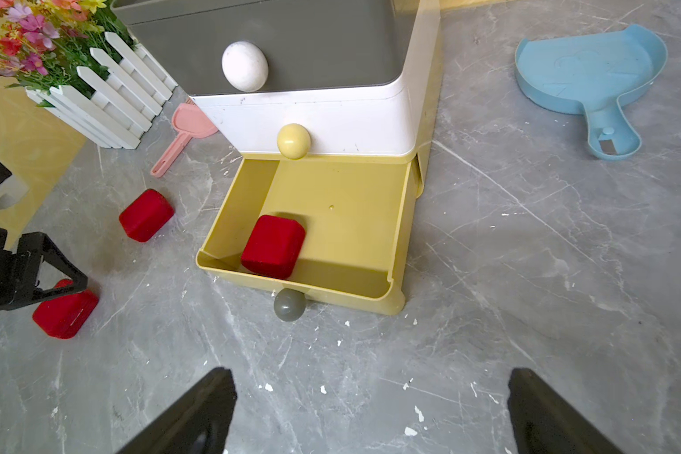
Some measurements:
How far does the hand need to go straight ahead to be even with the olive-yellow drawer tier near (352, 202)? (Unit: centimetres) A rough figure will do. 25
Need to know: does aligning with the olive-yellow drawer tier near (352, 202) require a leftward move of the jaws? Yes.
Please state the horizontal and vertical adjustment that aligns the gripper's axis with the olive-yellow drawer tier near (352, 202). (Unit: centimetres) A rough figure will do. left: 2 and down: 5
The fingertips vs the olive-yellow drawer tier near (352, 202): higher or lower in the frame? Lower.
